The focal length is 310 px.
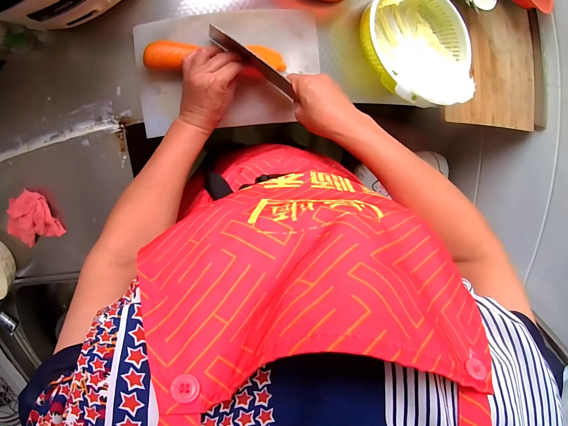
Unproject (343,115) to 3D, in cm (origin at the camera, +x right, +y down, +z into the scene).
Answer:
(7.3, -11.8, 35.4)

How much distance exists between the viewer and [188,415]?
0.12 metres

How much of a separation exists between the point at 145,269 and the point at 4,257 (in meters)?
0.51

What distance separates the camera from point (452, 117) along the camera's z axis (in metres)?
0.54

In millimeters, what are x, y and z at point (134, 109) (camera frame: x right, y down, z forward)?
(-240, -177, 445)

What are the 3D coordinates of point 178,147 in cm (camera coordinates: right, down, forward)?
(-13.4, -8.6, 37.5)

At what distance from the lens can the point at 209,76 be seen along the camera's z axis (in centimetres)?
36.2

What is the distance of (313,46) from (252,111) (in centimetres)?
15.3

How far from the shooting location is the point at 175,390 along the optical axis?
13.3cm

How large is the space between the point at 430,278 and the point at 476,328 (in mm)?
53

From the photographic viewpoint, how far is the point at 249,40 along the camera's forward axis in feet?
1.44

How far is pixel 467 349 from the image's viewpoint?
0.15m

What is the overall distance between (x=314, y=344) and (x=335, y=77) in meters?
0.49

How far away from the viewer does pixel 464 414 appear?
124 mm

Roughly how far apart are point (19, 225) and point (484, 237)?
75.6 cm

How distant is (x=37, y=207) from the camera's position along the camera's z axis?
0.43m

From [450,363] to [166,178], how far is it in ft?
1.12

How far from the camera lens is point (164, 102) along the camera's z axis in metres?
0.44
